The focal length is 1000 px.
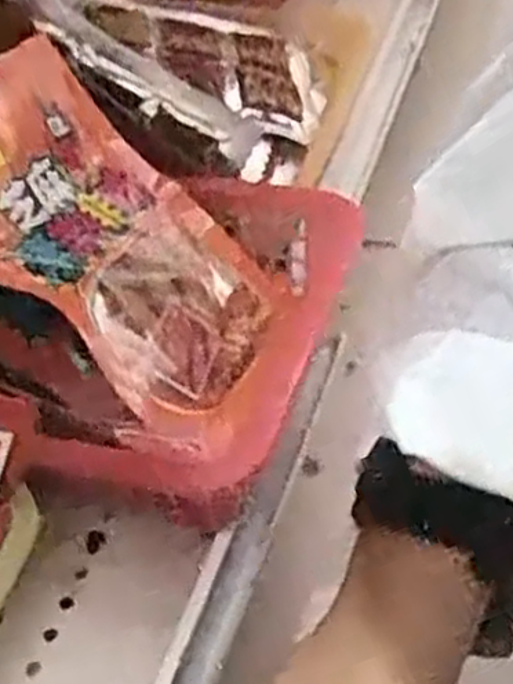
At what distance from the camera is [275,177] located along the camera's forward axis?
1.687 ft

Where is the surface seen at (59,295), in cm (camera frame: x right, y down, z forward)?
(-7.2, -1.6, 36.7)

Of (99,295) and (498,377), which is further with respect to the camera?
(99,295)

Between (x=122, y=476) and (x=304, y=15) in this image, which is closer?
(x=122, y=476)

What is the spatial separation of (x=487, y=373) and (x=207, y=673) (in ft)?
0.491

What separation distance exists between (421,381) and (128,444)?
11.2cm

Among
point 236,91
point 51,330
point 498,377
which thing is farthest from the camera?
point 236,91

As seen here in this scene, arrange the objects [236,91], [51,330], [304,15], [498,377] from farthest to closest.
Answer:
[304,15]
[236,91]
[51,330]
[498,377]

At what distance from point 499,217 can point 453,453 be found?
76 mm

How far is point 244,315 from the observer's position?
431 millimetres

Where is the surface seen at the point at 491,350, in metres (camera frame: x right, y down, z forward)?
(0.077, 0.004, 0.331)

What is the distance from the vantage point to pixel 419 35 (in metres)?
0.728

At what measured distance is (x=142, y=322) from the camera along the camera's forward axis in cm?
38.2

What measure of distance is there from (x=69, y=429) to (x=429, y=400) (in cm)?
13.1

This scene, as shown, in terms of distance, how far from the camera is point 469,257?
0.336 metres

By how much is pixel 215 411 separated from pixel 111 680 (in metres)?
0.111

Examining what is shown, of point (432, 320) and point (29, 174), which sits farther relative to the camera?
point (29, 174)

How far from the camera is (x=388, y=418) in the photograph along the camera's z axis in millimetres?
349

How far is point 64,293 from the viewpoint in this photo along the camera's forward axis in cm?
36.7

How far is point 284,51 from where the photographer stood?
1.825 feet

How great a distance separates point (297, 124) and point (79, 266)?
194 mm

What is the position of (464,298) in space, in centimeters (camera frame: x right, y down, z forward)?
(7.0, -1.4, 34.3)

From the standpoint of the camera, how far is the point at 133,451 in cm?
37.4
